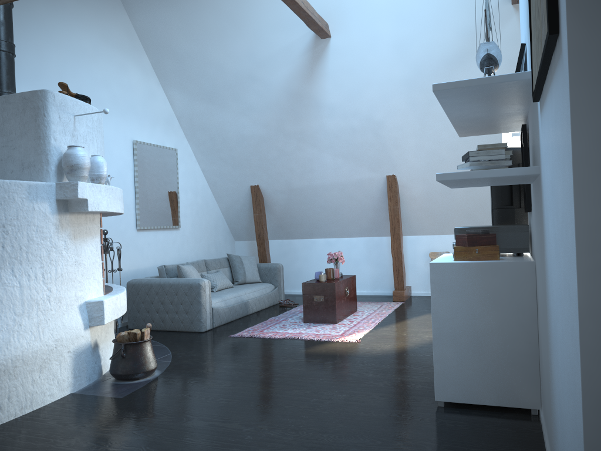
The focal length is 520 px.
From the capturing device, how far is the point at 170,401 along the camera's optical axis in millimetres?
3628

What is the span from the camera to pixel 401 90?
6655mm

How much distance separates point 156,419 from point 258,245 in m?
5.34

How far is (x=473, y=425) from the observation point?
3.00m

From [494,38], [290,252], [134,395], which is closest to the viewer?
[134,395]

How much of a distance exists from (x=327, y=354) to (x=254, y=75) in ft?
13.3

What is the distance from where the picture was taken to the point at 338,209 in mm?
8286

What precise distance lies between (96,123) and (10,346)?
207 centimetres

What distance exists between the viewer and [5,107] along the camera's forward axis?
407 cm

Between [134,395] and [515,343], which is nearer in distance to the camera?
[515,343]

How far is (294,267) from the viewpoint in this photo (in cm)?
902

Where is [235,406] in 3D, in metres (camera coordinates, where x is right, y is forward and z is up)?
(-0.44, 3.48, -1.21)

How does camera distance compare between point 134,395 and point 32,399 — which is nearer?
point 32,399

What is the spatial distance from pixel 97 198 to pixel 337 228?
4.93 metres

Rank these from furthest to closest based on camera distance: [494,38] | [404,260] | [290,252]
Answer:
1. [290,252]
2. [404,260]
3. [494,38]

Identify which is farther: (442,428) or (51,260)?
(51,260)

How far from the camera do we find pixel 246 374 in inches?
167

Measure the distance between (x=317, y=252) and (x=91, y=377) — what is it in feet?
16.8

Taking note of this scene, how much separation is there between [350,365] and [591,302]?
330cm

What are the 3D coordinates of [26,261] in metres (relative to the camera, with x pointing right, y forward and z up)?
(-1.96, 3.71, -0.25)

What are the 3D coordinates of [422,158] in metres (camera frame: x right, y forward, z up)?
(1.70, 7.25, 0.94)

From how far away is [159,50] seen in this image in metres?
7.17

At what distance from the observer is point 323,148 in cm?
757
